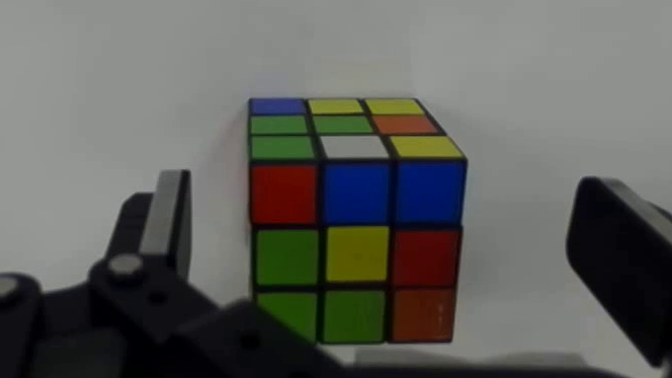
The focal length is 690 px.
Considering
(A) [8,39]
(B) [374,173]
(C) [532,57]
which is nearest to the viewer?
(B) [374,173]

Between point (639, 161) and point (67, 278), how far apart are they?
0.631 feet

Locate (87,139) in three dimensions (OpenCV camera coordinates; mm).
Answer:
(-79, -15, 211)

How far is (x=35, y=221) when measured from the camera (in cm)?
22.0

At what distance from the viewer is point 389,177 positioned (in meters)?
0.173

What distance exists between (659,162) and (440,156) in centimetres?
10.3

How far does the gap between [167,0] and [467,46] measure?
3.62 inches

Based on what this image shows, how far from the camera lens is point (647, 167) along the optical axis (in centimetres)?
24.2

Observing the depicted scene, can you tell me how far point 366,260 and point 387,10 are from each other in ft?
0.253

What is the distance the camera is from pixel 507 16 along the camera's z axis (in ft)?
0.705

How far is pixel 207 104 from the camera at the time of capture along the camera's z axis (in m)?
0.213

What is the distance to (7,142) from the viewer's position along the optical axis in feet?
0.682

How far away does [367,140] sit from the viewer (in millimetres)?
183

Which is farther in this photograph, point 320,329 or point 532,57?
point 532,57

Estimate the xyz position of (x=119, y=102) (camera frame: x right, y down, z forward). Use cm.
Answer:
(-6.7, -2.7, 20.8)

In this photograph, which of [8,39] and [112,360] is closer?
[112,360]

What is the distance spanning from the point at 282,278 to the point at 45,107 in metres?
0.094

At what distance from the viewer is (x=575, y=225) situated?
6.72 inches

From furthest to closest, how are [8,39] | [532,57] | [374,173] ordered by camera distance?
[532,57], [8,39], [374,173]

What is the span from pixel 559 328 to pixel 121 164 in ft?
0.533

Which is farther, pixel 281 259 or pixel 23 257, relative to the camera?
pixel 23 257

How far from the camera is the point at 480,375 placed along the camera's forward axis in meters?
0.095

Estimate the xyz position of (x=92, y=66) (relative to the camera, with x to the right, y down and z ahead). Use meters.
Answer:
(-0.074, -0.037, 0.202)
